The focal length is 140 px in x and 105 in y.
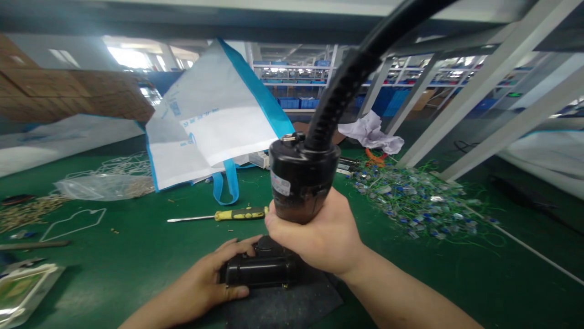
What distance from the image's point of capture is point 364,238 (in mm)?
296

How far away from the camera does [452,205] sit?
0.35 metres

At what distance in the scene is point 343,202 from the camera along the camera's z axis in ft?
0.39

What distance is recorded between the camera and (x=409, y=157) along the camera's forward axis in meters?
0.42

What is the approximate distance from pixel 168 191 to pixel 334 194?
1.502 feet

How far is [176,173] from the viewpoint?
42.4 cm

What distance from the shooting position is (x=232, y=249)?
197mm

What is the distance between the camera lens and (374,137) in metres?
0.68

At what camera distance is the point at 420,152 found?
1.309 ft

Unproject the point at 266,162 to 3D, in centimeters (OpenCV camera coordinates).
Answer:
(-6.2, -0.9, 47.3)

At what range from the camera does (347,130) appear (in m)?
0.63

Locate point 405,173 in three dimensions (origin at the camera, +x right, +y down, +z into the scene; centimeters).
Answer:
(33.3, 3.0, 40.1)

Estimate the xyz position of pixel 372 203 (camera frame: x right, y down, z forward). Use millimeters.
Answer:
(225, 133, 373)
